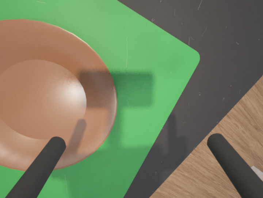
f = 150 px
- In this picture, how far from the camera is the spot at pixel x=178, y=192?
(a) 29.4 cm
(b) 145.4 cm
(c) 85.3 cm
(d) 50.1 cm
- b
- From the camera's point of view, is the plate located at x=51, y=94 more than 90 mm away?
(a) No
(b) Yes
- b
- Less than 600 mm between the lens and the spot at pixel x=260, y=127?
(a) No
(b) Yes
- a
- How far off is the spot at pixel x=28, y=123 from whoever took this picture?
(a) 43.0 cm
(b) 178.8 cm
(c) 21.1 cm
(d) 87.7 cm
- c
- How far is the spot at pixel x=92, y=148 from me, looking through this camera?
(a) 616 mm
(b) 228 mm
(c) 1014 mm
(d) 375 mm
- b
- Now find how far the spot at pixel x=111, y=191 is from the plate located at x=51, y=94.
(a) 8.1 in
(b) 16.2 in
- a
